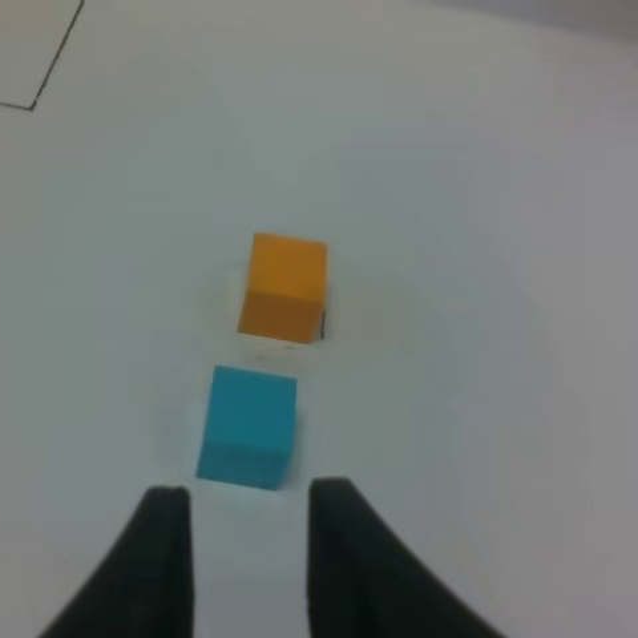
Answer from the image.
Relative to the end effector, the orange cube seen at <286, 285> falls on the right.
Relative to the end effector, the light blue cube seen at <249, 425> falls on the right.
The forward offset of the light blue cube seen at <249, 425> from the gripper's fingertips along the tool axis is 21.5 centimetres.
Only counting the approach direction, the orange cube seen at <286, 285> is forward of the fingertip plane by 28.5 centimetres.
